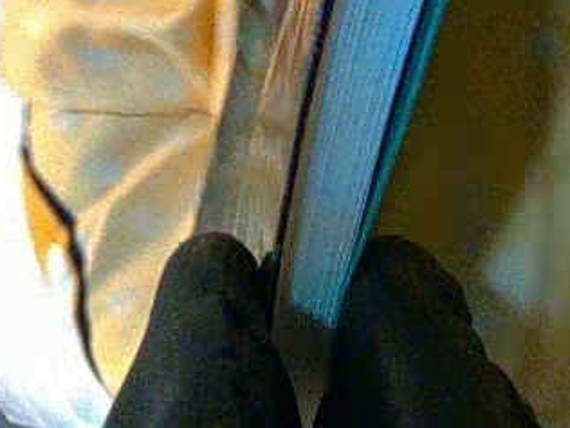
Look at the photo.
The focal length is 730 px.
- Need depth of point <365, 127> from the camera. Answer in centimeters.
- 7.2 cm
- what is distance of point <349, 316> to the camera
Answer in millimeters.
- 77 mm
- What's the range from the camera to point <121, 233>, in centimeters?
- 25.0 cm
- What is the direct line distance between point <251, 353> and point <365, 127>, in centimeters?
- 2.4 cm
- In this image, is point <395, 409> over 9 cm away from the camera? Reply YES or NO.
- NO
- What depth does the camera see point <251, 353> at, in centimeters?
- 7.0 cm
